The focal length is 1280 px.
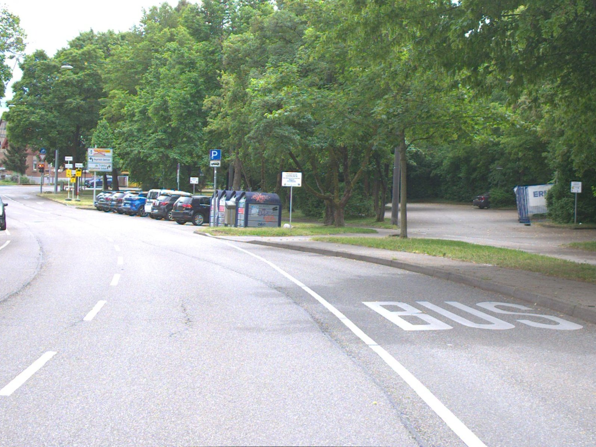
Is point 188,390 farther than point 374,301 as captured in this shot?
No

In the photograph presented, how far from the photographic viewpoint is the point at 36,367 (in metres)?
11.6

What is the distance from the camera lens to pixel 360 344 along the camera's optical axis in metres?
13.6

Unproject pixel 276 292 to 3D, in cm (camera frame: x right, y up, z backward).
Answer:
(-35, -112, -2078)

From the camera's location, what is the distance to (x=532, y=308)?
18.2 m

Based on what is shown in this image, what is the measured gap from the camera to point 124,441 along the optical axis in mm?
8260

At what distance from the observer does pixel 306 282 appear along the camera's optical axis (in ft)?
75.1

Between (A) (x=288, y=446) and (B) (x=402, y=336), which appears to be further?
(B) (x=402, y=336)

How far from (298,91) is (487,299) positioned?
19.2m

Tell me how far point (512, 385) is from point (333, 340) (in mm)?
3634

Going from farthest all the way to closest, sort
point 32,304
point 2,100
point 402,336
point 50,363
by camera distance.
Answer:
point 2,100 > point 32,304 > point 402,336 > point 50,363

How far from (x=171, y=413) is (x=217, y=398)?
77cm

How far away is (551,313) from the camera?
17504 millimetres

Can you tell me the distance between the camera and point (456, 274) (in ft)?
78.0

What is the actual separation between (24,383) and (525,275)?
14.2 m

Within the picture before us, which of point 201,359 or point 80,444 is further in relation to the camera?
point 201,359

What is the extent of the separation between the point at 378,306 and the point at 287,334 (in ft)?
12.4

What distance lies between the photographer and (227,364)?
12.0 meters

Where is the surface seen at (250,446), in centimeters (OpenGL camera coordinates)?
(-30, -139, -801)

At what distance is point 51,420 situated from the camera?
8.86 m

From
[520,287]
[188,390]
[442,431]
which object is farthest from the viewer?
[520,287]

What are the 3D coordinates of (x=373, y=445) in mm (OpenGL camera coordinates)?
(479, -1396, -8090)

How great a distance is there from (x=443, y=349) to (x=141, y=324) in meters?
4.18
